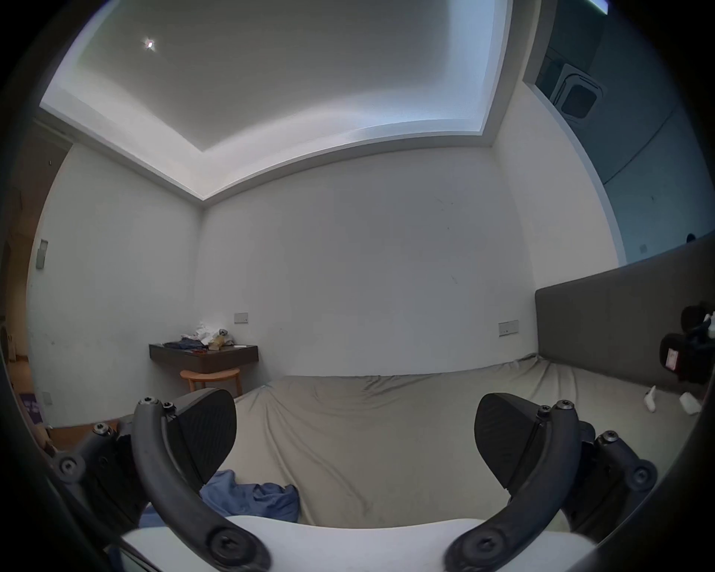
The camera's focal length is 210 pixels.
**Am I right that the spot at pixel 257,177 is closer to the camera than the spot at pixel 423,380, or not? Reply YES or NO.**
NO.

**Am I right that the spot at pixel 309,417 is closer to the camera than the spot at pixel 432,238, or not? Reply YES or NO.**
YES.

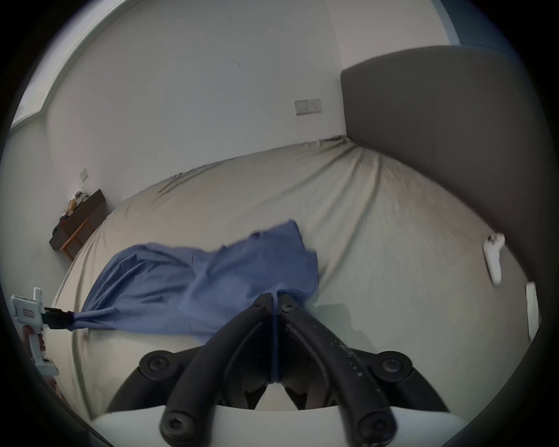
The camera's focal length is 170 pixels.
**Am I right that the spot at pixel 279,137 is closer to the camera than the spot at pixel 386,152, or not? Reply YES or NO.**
NO.

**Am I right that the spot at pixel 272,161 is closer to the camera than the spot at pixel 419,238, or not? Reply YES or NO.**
NO.

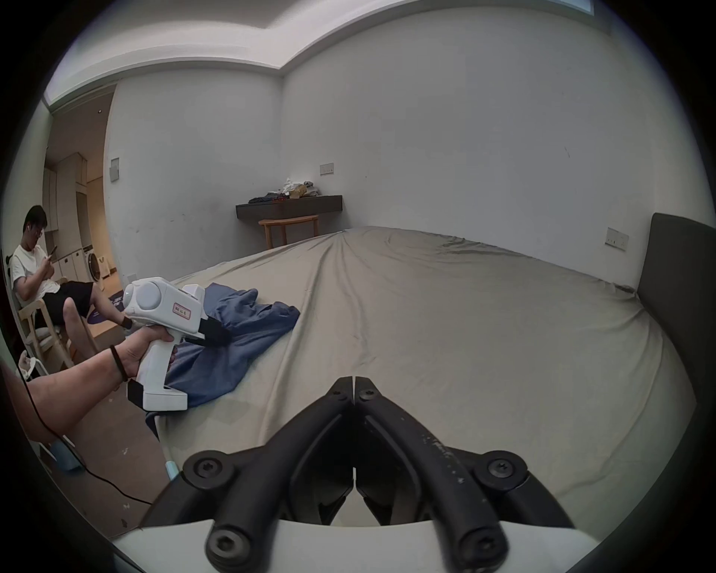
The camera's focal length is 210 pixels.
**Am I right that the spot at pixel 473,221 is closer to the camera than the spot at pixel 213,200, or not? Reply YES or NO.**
YES.

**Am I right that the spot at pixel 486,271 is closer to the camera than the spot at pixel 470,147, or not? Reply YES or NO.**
YES.

